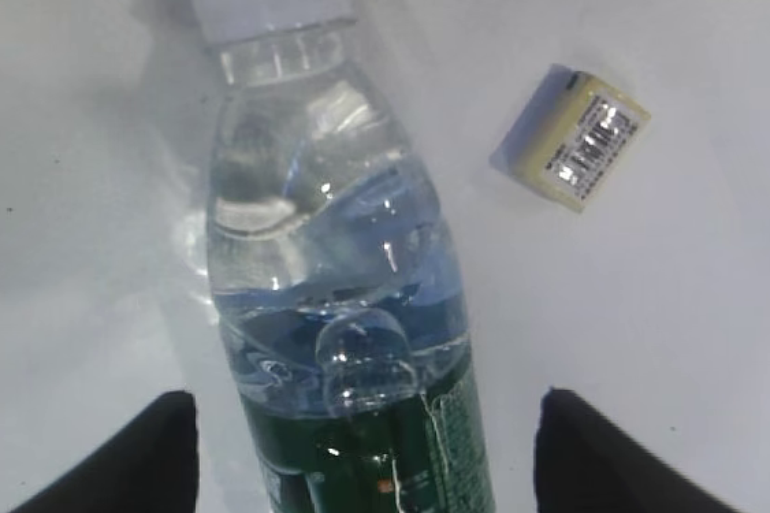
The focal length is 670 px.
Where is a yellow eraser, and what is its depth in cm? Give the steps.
Position in the image: (573, 138)
Opposite edges: (525, 107), (611, 166)
Size in pixels = sqrt((611 - 525)^2 + (166 - 107)^2) = 104 px
Physical size: about 2.8 cm
Distance from the camera = focal length * physical size / size in pixels = 670 * 2.8 / 104 = 18.0 cm
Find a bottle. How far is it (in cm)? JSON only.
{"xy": [343, 312], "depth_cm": 14.0}
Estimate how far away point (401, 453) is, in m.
0.150
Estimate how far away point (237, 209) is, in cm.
14.0
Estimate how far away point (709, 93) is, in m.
0.190
